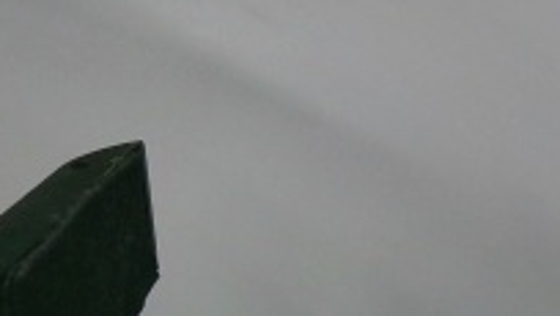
[request] How far from the camera would you say the point at x=440, y=201 is? Measure in cm.
[reply] Around 19.2 centimeters.
[request] Which one is closer up, the point at x=336, y=292 or the point at x=418, y=111?
[reply] The point at x=336, y=292.
[request] Camera-to-point at x=317, y=53 range? Measure in cm.
[reply] Around 24.1 centimeters.
[request] How far away does the point at x=308, y=127 sit from the point where this was shot? Measure in cm.
[reply] Around 21.2 centimeters.
[request] I want to know how far the point at x=418, y=111 is from the point at x=97, y=267. Measure in cm.
[reply] Around 16.0 centimeters.
[request] Going by depth from the camera, is the point at x=487, y=314 the nearer one relative to the point at x=97, y=267? Reply YES or NO.
[reply] NO.
[request] Please compute the straight-line distance between the point at x=317, y=53 and the point at x=440, y=201. Measure in cm.
[reply] Around 8.4 centimeters.
